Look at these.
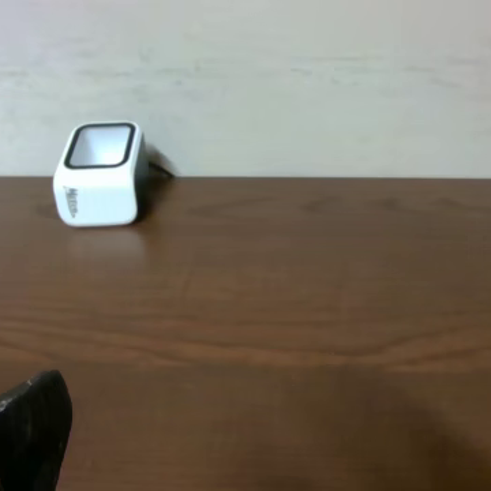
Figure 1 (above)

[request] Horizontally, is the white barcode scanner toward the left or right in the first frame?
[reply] left
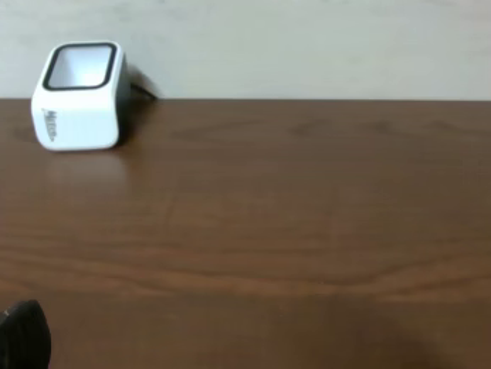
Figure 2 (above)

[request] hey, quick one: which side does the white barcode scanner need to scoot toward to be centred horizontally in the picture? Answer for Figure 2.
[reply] right
